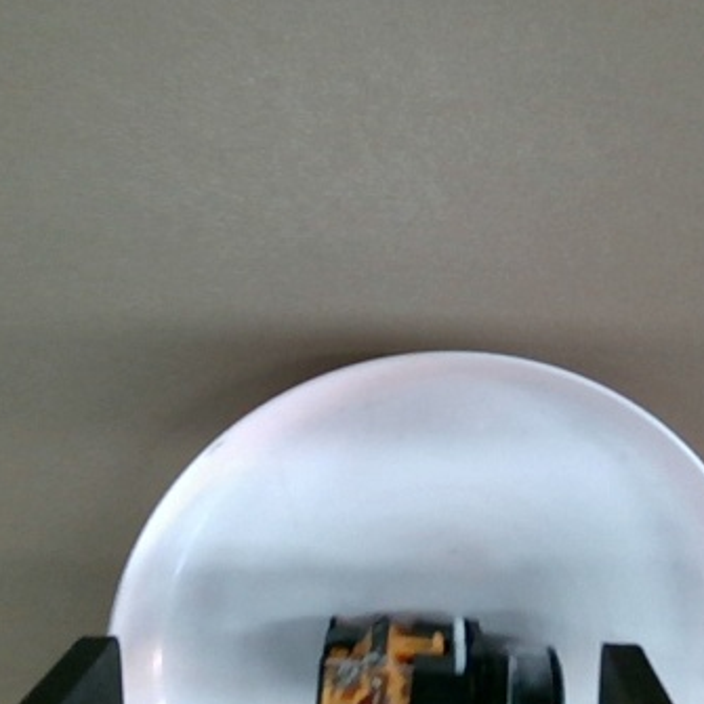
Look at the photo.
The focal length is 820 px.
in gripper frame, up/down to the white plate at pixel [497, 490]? 1.5cm up
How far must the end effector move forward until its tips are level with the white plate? 7.6cm
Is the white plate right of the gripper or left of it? right
